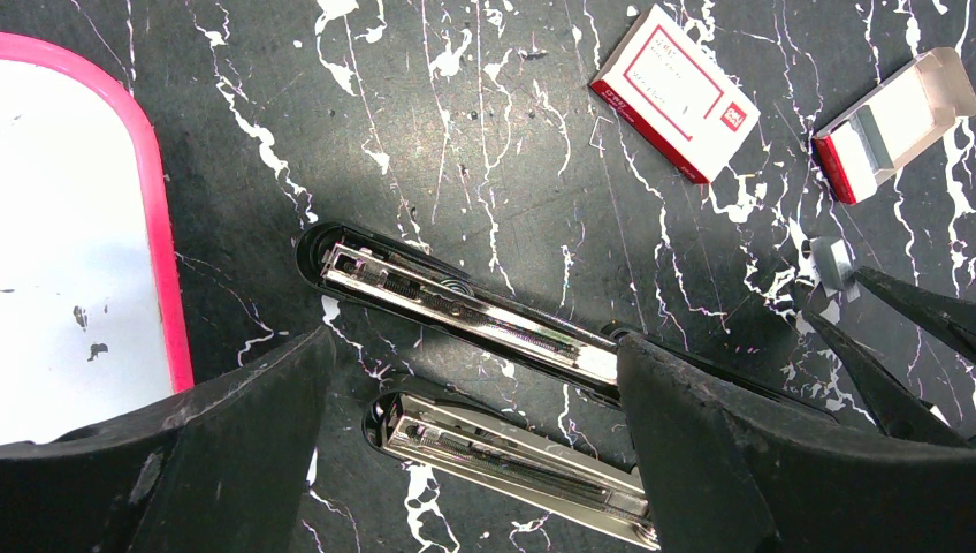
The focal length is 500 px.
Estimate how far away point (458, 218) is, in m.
0.21
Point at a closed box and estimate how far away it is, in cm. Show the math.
Position in the image: (678, 92)
Edge pixels: (620, 42), (736, 150)
Size in pixels = sqrt((736 - 620)**2 + (150 - 42)**2) = 158 px
Real size ~ 7.0 cm
Distance = focal length * real size / size in pixels = 500 * 7.0 / 158 = 22.2 cm
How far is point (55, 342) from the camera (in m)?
0.12
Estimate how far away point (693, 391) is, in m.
0.10
